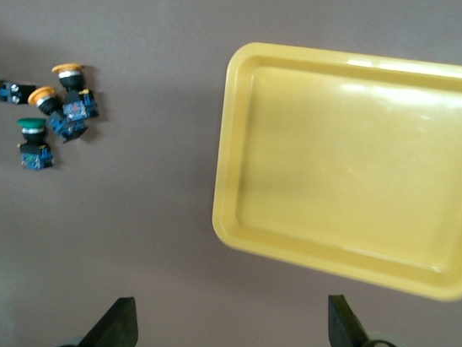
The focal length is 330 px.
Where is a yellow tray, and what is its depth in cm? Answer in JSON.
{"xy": [368, 168], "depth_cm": 40.0}
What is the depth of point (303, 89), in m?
0.398
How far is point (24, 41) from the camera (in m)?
0.492
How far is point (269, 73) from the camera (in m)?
0.403
